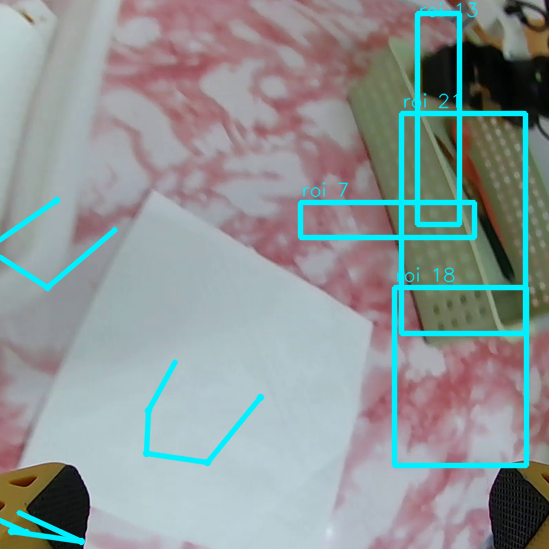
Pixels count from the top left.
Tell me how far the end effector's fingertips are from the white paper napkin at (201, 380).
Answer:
0.197m.
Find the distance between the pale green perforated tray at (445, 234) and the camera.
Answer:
0.371m, roughly.
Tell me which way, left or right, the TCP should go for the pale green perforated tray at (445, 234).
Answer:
I'd say right.
